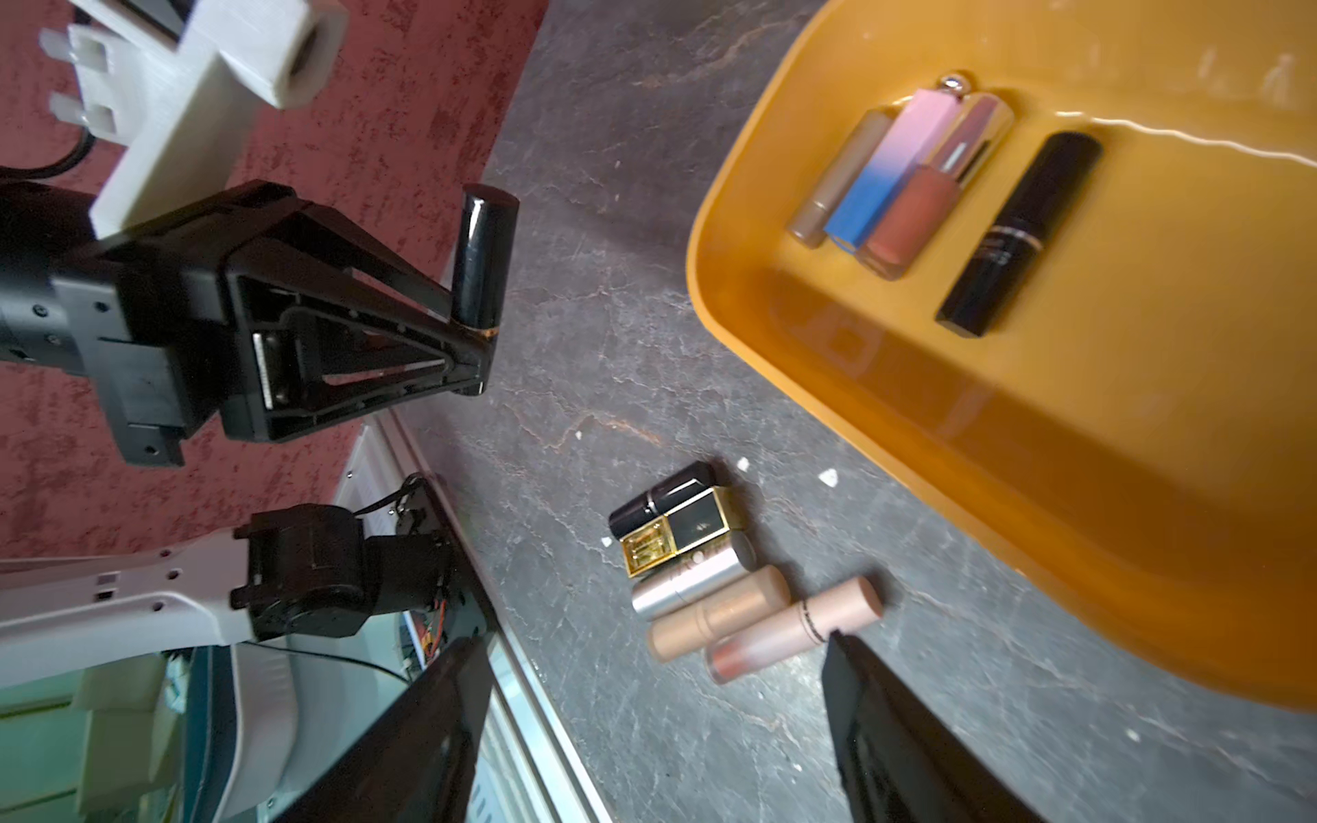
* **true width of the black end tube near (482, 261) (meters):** 0.020
